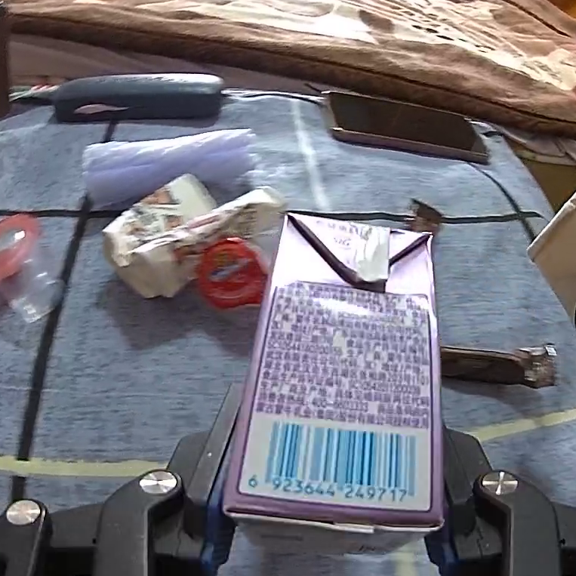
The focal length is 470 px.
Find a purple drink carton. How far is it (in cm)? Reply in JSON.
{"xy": [349, 359], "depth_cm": 8.5}
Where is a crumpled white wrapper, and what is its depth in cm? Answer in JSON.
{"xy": [175, 237], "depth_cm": 20.4}
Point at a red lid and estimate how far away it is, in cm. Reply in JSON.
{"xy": [228, 275], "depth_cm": 22.2}
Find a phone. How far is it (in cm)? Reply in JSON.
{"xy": [405, 124], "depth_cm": 41.3}
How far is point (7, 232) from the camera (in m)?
0.189
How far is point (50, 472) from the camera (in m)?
0.152
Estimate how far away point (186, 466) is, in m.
0.083
